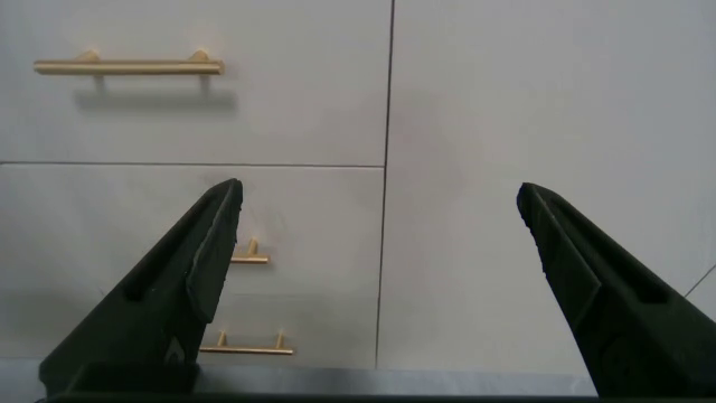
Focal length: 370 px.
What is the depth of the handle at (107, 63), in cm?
27.8
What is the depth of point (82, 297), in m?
0.544
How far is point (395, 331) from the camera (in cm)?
59.2
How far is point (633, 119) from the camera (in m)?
0.324
